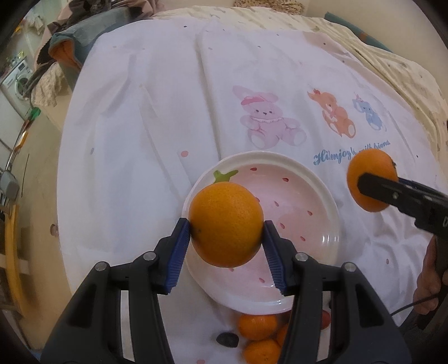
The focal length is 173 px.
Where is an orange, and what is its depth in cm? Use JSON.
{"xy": [225, 224], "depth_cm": 10.3}
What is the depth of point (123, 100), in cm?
24.5
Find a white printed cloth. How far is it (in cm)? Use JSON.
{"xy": [157, 117], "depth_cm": 24.8}
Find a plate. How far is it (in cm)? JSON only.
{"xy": [330, 212], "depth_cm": 19.8}
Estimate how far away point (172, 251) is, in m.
0.080
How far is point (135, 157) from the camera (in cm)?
21.4
